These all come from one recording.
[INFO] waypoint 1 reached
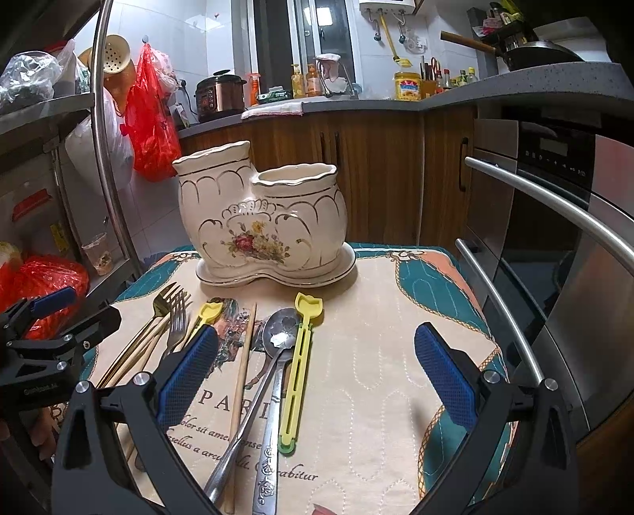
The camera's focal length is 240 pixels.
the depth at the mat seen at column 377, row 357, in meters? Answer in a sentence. The distance from the camera to the mat seen at column 377, row 357 is 0.172 m.
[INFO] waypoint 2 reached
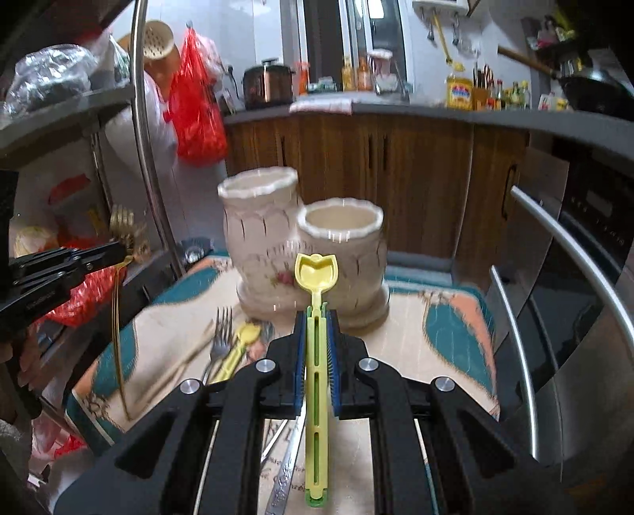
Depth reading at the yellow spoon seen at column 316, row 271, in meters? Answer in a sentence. The yellow spoon seen at column 316, row 271 lies at roughly 0.144 m from the camera.
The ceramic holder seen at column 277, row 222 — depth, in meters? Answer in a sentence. In this image, the depth of the ceramic holder seen at column 277, row 222 is roughly 0.224 m.
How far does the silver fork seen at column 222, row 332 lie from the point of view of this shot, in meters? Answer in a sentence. From the viewpoint of this photo, the silver fork seen at column 222, row 332 is 0.267 m away.
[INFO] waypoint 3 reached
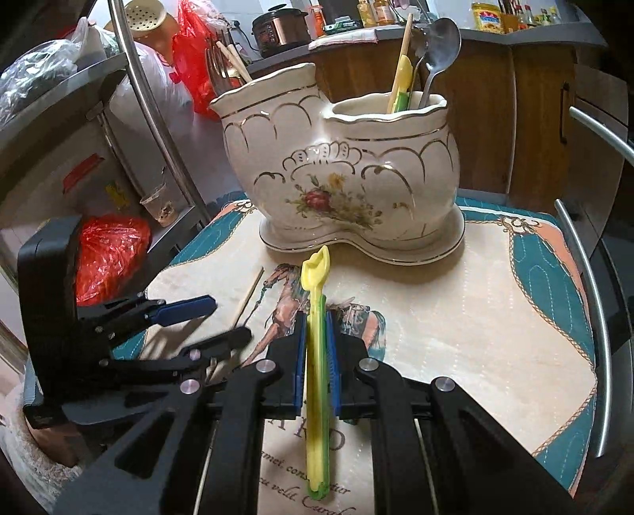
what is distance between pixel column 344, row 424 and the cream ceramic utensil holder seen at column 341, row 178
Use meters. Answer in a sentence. The distance separating pixel column 344, row 424 and the cream ceramic utensil holder seen at column 341, row 178 is roughly 0.145 m.
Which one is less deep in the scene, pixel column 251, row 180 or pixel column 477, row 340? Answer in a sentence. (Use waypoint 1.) For pixel column 251, row 180 versus pixel column 477, row 340, closer to the camera is pixel column 477, row 340.
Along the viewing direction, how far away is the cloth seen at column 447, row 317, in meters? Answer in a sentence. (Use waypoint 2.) In camera coordinates, the cloth seen at column 447, row 317 has a depth of 0.255 m.
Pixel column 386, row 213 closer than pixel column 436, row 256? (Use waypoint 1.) no
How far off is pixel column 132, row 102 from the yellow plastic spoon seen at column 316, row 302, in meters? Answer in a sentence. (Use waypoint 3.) The vector from the yellow plastic spoon seen at column 316, row 302 to pixel column 132, row 102 has a length of 0.702 m.
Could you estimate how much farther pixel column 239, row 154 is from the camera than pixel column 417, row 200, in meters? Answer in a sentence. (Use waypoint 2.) Relative to pixel column 417, row 200, pixel column 239, row 154 is further back by 0.152 m.
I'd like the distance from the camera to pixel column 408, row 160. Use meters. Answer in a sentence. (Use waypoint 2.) As far as I can tell, pixel column 408, row 160 is 0.916 m from the camera.
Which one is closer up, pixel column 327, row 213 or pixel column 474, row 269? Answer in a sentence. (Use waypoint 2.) Of pixel column 327, row 213 and pixel column 474, row 269, the lower depth value goes to pixel column 327, row 213.
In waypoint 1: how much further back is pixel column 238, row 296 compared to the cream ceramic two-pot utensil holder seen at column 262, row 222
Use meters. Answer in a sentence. The depth gap between the cream ceramic two-pot utensil holder seen at column 262, row 222 and the farther pixel column 238, row 296 is 0.043 m.
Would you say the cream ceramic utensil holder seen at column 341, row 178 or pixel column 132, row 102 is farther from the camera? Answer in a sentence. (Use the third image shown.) Checking the cream ceramic utensil holder seen at column 341, row 178 against pixel column 132, row 102, the farther from the camera turns out to be pixel column 132, row 102.
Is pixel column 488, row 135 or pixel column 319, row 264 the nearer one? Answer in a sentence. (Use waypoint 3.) Looking at pixel column 488, row 135 and pixel column 319, row 264, the camera sits closer to pixel column 319, row 264.
